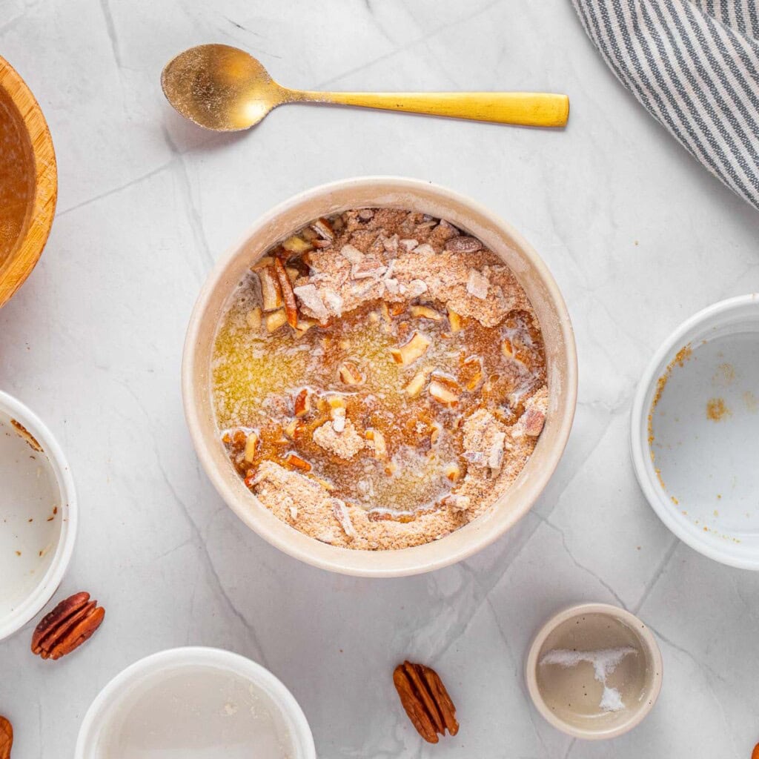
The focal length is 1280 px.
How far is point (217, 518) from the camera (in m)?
0.445
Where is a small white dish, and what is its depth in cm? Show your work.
Pixel: (594, 671)
Edges: (526, 660), (661, 683)
Apparent size = sqrt((661 - 526)**2 + (683 - 660)**2) = 137 px
Actual size ~ 4.7 cm
Distance from the camera = focal length * actual size / apparent size = 1280 * 4.7 / 137 = 43.9 cm
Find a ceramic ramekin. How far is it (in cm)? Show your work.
Pixel: (462, 219)
Edges: (365, 180), (404, 574)
Apparent size = sqrt((404 - 365)**2 + (574 - 180)**2) = 396 px
Actual size ~ 12.6 cm
Distance from the camera = focal length * actual size / apparent size = 1280 * 12.6 / 396 = 40.7 cm
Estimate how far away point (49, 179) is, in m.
0.409
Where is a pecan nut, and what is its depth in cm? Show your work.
Pixel: (425, 700)
Edges: (403, 663), (450, 734)
Apparent size = sqrt((450 - 403)**2 + (734 - 663)**2) = 85 px
Actual size ~ 3.0 cm
Distance from the camera = focal length * actual size / apparent size = 1280 * 3.0 / 85 = 45.2 cm
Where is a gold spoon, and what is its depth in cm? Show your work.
Pixel: (255, 93)
Edges: (161, 84), (568, 112)
Apparent size = sqrt((568 - 161)**2 + (112 - 84)**2) = 408 px
Actual size ~ 14.1 cm
Distance from the camera = focal length * actual size / apparent size = 1280 * 14.1 / 408 = 44.2 cm
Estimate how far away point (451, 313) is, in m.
0.421
